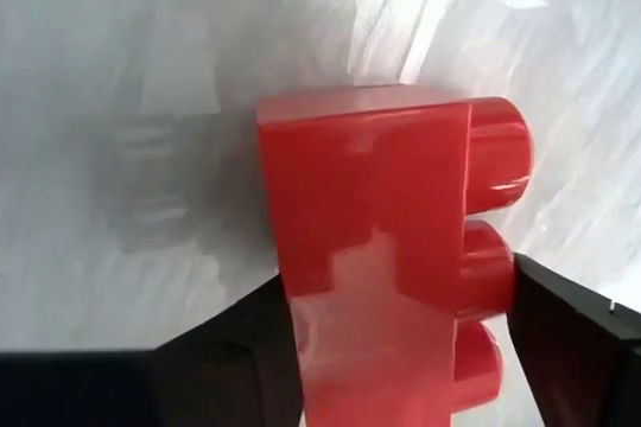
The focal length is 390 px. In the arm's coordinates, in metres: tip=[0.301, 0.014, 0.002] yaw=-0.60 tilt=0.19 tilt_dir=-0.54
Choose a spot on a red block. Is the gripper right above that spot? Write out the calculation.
Red block: at (373, 237)
Going straight down, the gripper lands at: (407, 281)
Offset right in the picture ~ -0.013 m
Offset up in the picture ~ 0.021 m
Picture right, in the arm's axes = (cos(yaw), sin(yaw)) = (cos(-0.60), sin(-0.60)) = (0.825, -0.565)
Picture up, in the arm's axes = (-sin(yaw), cos(yaw)) = (0.565, 0.825)
Move = offset right * picture right + offset up * picture up = -0.013 * (0.825, -0.565) + 0.021 * (0.565, 0.825) = (0.001, 0.025) m
Target = tip + move = (0.301, 0.014) + (0.001, 0.025) = (0.302, 0.039) m
Length of the move = sqrt(0.001**2 + 0.025**2) = 0.025 m
Lined up (within 0.02 m)? 0.025 >= 0.02, so no
